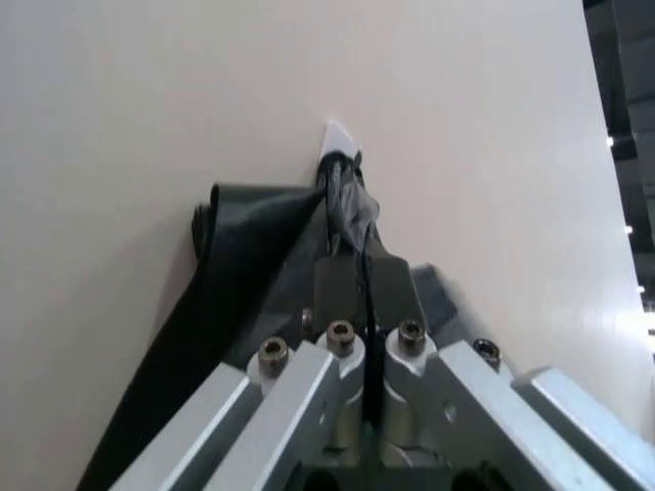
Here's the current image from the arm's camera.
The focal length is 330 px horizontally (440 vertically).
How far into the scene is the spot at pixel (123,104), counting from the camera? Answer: Around 0.238 meters.
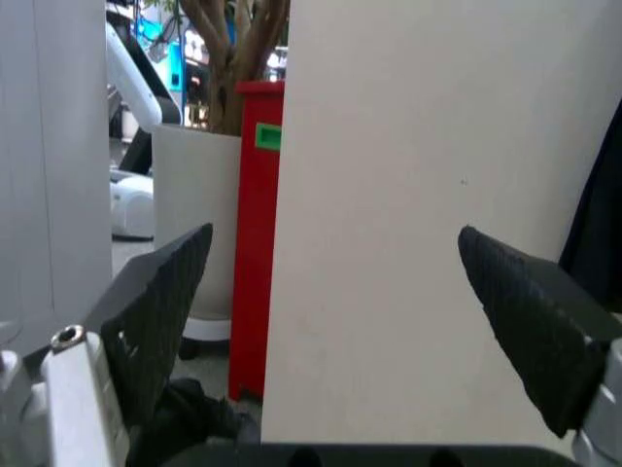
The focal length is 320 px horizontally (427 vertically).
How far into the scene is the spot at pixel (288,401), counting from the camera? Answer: Around 0.575 meters.
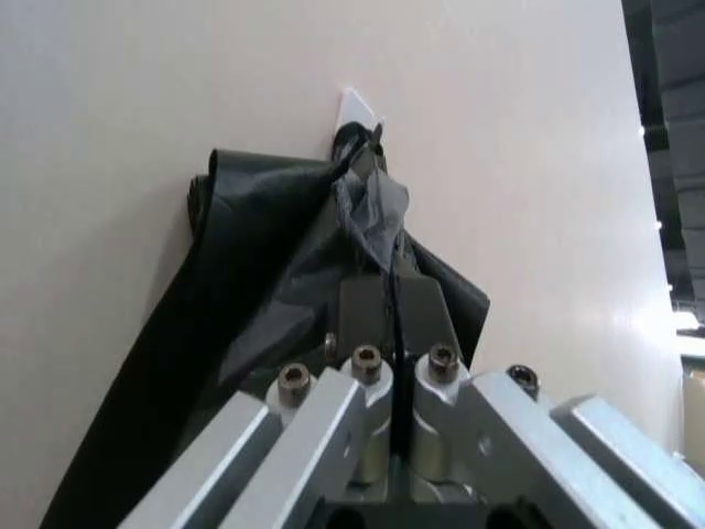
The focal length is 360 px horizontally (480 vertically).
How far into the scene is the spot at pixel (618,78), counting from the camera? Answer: Around 1.139 meters.
